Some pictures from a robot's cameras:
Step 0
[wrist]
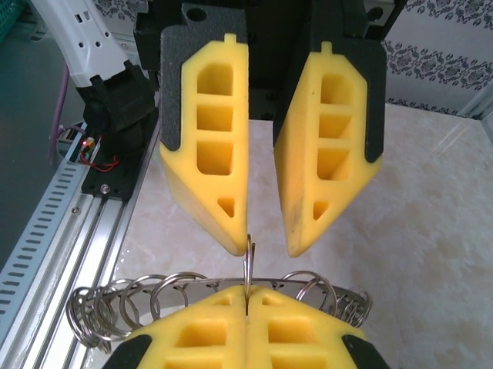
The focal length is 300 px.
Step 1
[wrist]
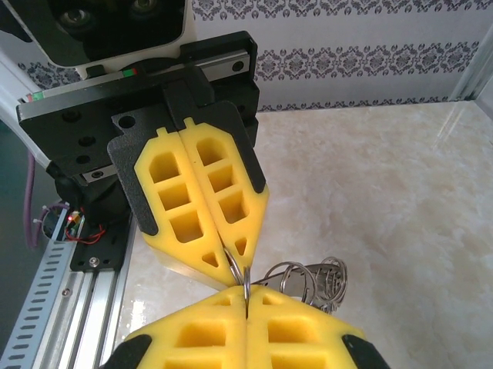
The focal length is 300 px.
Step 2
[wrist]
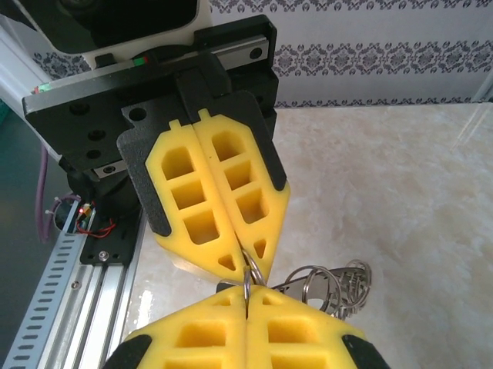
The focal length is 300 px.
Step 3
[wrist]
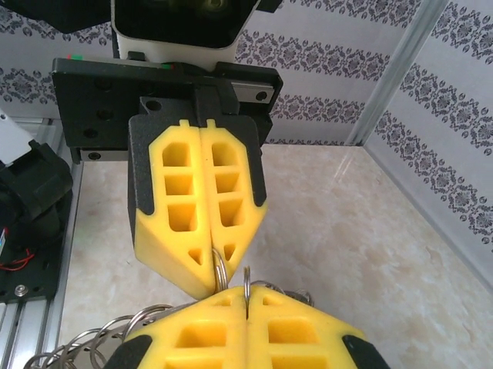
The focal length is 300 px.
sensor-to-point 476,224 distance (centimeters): 62.2
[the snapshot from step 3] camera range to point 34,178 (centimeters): 34.3
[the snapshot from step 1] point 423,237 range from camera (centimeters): 44.9
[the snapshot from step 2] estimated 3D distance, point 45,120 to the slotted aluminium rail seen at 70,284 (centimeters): 37.3
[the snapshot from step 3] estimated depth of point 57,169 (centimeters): 36.6
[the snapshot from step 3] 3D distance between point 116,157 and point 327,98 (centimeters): 74.1
